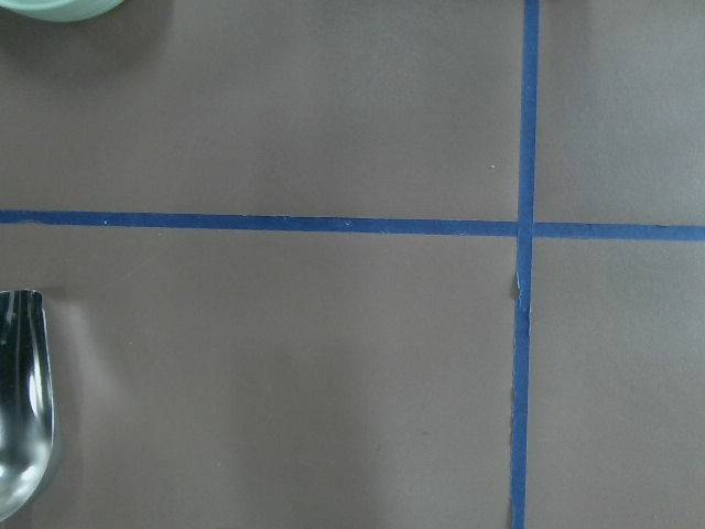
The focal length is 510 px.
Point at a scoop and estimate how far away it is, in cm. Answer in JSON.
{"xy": [28, 424], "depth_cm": 34.8}
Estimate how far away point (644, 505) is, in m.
0.332
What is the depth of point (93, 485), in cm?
35.5
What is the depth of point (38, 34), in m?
0.360
